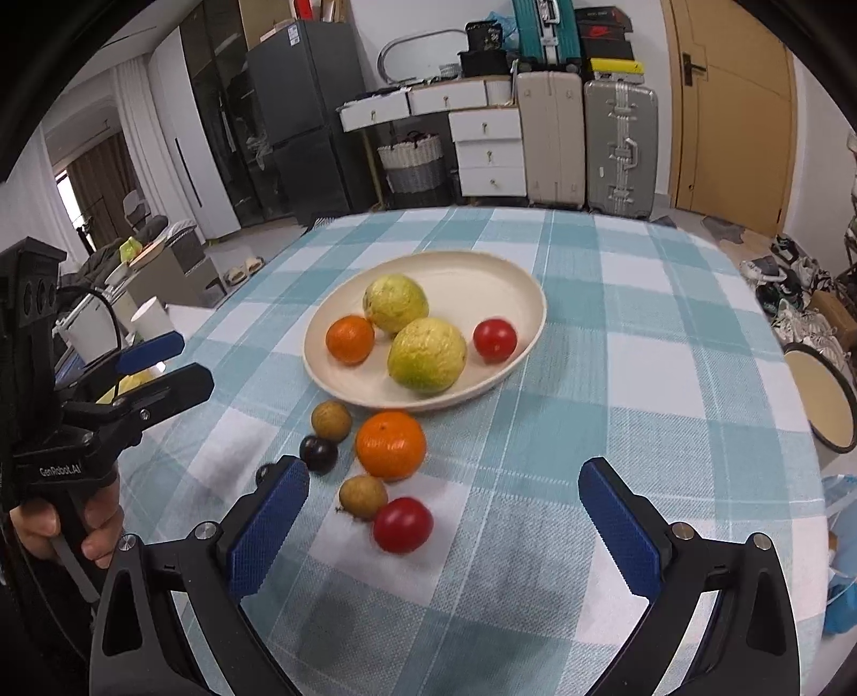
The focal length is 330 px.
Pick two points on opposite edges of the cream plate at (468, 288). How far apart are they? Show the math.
True size: about 19.0 cm
Edges: (304, 362), (546, 301)
Size in the image = sqrt((546 - 304)^2 + (362 - 301)^2) = 250 px
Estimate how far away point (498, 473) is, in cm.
17.9
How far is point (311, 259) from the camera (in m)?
0.444
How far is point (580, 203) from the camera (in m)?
1.394
